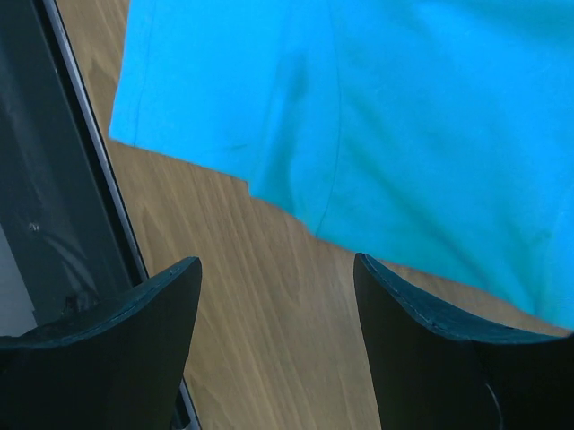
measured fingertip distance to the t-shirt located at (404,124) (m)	0.097
